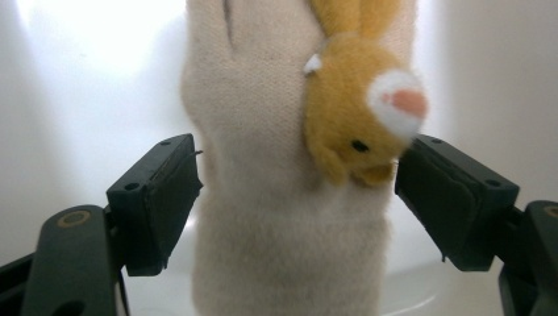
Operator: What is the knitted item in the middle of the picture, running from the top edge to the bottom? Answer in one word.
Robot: Glove
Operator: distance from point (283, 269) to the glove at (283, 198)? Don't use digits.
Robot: One inch
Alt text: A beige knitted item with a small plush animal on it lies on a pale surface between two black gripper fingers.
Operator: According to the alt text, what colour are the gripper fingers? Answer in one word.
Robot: Black
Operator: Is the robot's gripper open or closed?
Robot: The gripper is open, with its two fingers held apart.
